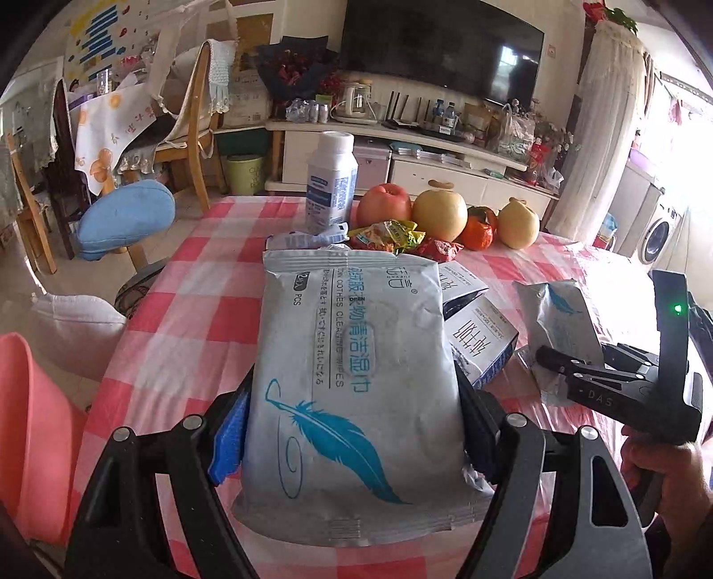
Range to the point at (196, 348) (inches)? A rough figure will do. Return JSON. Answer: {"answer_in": 8}
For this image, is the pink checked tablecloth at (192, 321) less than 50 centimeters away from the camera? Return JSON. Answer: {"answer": true}
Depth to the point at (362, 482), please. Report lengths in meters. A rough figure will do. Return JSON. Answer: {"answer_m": 0.07}
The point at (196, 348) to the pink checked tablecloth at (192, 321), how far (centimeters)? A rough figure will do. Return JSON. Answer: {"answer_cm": 3}
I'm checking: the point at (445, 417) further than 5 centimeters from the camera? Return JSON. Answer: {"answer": true}
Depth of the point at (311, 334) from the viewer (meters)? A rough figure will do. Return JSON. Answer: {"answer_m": 0.11}
